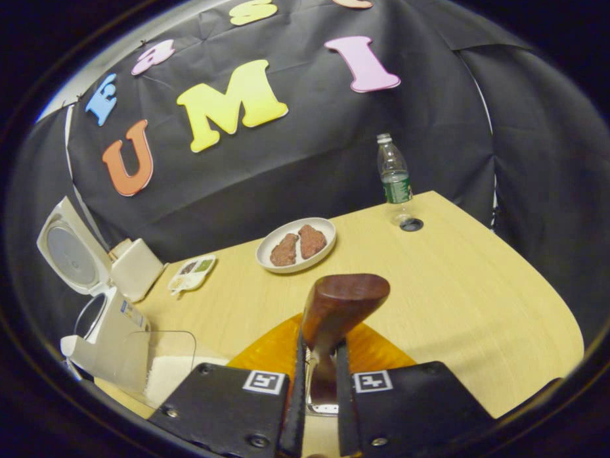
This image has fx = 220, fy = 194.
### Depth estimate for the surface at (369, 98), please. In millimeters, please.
519

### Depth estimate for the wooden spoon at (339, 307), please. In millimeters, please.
72

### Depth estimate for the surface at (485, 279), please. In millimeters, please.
215

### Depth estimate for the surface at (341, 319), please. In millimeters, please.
76

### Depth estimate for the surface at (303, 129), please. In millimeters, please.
580

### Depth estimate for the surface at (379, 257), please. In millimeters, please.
364

